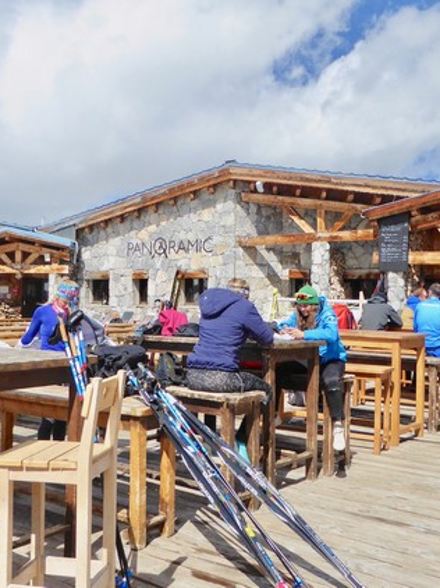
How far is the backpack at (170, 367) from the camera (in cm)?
466.8
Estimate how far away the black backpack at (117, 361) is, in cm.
384.0
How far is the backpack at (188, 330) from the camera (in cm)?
559.4
